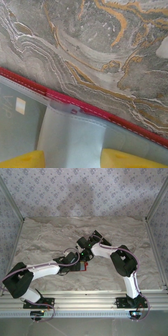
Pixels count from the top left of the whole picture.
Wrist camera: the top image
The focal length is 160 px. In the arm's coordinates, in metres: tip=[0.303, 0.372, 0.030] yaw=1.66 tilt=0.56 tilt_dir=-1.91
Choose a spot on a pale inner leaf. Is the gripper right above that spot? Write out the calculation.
Pale inner leaf: at (71, 153)
Spot straight below the gripper: (77, 153)
Error right in the picture ≈ -0.004 m
Error up in the picture ≈ -0.002 m
Picture right, in the arm's axes = (cos(yaw), sin(yaw)) = (cos(1.66), sin(1.66)) = (-0.089, 0.996)
Picture up, in the arm's axes = (-sin(yaw), cos(yaw)) = (-0.996, -0.089)
Move = error right * picture right + error up * picture up = -0.004 * (-0.089, 0.996) + (-0.002) * (-0.996, -0.089) = (0.002, -0.004) m
Target = tip + move = (0.303, 0.372) + (0.002, -0.004) = (0.305, 0.368) m
Length of the move = sqrt(0.002^2 + (-0.004)^2) = 0.004 m
Lined up (within 0.02 m)? 0.004 < 0.02, so yes
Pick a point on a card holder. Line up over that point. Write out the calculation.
Card holder: at (136, 127)
Spot straight below the gripper: (77, 153)
Error right in the picture ≈ 0.032 m
Error up in the picture ≈ 0.019 m
Picture right, in the arm's axes = (cos(yaw), sin(yaw)) = (cos(1.66), sin(1.66)) = (-0.089, 0.996)
Picture up, in the arm's axes = (-sin(yaw), cos(yaw)) = (-0.996, -0.089)
Move = error right * picture right + error up * picture up = 0.032 * (-0.089, 0.996) + 0.019 * (-0.996, -0.089) = (-0.022, 0.030) m
Target = tip + move = (0.303, 0.372) + (-0.022, 0.030) = (0.281, 0.402) m
Length of the move = sqrt((-0.022)^2 + 0.030^2) = 0.037 m
Lined up before moving (within 0.02 m)? 0.037 >= 0.02, so no
